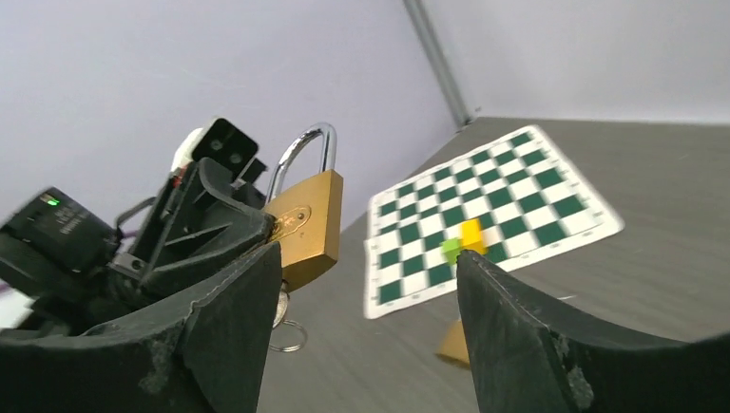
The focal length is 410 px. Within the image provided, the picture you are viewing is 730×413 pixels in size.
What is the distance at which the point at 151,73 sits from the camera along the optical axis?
0.64 metres

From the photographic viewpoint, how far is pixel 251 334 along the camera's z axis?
0.387ft

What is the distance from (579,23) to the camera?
0.60 m

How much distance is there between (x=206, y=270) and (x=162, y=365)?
0.15 metres

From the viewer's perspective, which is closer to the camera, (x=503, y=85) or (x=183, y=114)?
(x=183, y=114)

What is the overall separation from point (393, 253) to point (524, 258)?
0.21 m

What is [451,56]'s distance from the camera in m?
0.86

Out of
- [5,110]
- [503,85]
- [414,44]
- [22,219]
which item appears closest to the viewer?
[22,219]

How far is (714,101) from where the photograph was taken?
52.1 centimetres

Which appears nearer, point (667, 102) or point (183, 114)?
point (667, 102)

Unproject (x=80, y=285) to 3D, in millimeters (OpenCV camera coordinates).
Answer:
(-196, 54, 284)

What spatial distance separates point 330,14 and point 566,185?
50.6 centimetres

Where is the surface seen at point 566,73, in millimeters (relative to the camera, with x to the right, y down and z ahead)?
(331, -219, 668)

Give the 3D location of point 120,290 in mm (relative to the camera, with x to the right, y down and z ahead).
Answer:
(-166, 57, 279)

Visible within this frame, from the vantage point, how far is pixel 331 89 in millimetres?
785

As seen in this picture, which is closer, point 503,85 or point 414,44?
point 503,85

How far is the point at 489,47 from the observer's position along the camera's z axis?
765 mm

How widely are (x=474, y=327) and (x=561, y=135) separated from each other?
0.64 metres

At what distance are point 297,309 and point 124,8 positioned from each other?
1.691 feet

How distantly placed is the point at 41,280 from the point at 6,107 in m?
0.44

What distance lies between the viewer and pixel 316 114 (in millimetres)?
781

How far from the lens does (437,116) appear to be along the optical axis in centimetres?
91.8

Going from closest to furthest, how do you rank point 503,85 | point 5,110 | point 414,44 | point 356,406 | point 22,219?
point 22,219
point 356,406
point 5,110
point 503,85
point 414,44
